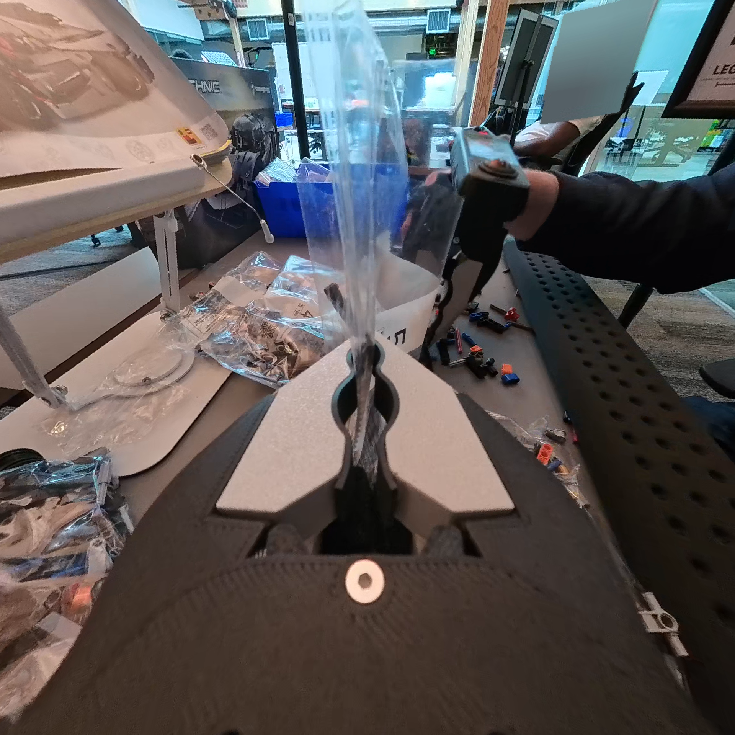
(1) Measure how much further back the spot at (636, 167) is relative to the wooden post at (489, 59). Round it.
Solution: 71 cm
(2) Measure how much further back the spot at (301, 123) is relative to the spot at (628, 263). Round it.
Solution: 105 cm
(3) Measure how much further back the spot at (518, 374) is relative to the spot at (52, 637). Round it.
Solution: 17 cm
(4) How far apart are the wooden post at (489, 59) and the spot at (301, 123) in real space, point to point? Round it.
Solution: 285 cm
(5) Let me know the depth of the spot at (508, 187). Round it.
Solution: 19 cm
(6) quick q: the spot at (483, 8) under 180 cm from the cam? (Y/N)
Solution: N
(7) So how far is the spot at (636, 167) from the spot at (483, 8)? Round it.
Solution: 309 cm
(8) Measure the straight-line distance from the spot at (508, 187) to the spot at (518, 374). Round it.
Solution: 19 cm
